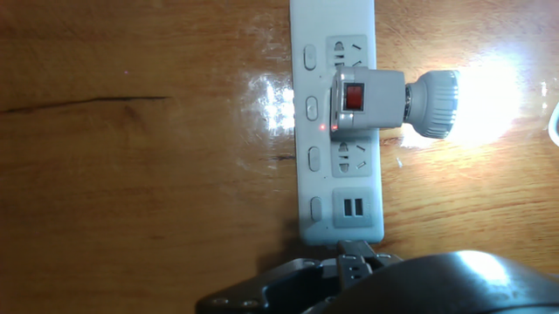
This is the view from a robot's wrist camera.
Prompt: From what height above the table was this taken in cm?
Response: around 36.0 centimetres

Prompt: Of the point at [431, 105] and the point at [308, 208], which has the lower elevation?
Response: the point at [308, 208]

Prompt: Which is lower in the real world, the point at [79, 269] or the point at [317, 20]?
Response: the point at [79, 269]

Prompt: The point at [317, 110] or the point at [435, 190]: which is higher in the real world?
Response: the point at [317, 110]

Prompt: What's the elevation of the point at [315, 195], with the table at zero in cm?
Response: around 3.0 centimetres

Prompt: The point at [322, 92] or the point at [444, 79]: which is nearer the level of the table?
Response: the point at [322, 92]

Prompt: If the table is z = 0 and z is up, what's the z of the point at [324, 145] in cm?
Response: around 3.0 centimetres

